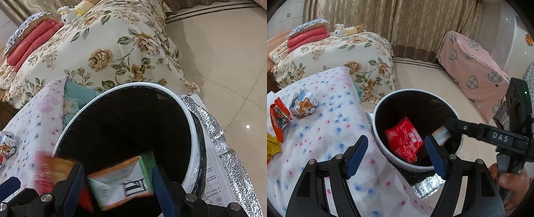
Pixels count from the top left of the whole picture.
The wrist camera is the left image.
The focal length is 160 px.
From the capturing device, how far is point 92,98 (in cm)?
46.3

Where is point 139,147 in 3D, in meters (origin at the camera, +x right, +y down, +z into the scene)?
(0.012, 0.070, 0.284)

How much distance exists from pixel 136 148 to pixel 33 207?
0.775ft

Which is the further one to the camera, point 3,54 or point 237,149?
point 3,54

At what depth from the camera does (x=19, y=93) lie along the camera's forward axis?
3.674ft

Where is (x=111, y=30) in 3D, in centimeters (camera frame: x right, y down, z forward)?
(-9.6, -37.9, 69.9)

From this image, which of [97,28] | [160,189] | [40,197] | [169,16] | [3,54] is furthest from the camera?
[169,16]

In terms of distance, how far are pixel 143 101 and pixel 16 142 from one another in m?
0.277

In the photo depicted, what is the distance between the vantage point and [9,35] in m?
1.581

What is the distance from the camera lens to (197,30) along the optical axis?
3.610 feet

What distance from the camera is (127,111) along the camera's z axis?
247 mm

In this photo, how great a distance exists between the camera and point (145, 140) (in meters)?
0.272

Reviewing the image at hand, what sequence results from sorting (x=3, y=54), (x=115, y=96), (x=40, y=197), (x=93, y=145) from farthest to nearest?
(x=3, y=54), (x=93, y=145), (x=115, y=96), (x=40, y=197)

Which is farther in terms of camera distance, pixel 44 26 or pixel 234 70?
pixel 44 26

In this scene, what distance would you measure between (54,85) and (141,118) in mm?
255

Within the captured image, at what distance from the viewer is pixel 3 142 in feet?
0.755

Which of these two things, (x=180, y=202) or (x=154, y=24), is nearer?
(x=180, y=202)

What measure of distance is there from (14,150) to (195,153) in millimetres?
317

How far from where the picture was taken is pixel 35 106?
1.039 ft

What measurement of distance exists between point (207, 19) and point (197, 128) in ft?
4.782

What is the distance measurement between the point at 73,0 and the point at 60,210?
2092 mm

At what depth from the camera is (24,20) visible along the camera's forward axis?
1628 mm

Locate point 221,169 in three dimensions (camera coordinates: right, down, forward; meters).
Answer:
(0.202, 0.130, 0.303)
